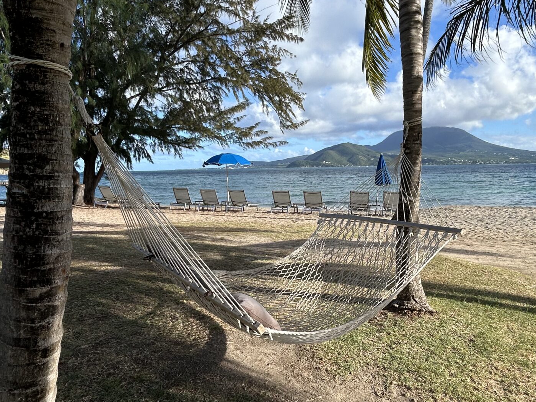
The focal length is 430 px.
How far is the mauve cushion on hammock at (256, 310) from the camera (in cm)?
251.4
